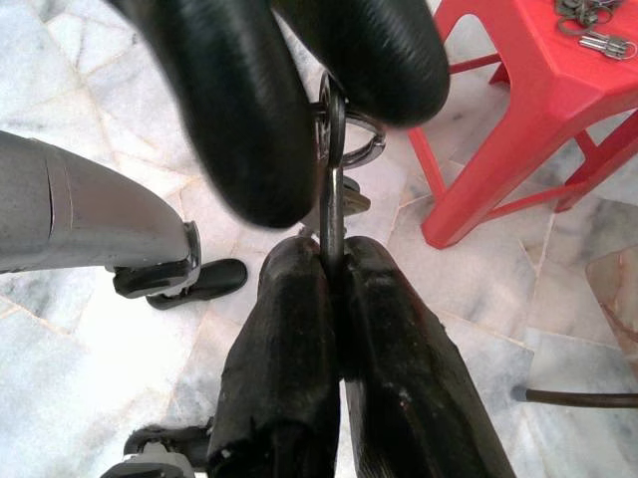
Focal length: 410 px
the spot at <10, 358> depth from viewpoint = 0.754 m.
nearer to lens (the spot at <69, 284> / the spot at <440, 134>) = The spot at <69, 284>.
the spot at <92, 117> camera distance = 0.922 m.
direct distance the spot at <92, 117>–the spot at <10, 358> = 0.537 m.
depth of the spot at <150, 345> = 0.763 m.
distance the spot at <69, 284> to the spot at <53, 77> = 0.518 m.
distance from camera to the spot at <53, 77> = 0.951 m.
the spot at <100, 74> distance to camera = 0.955 m.
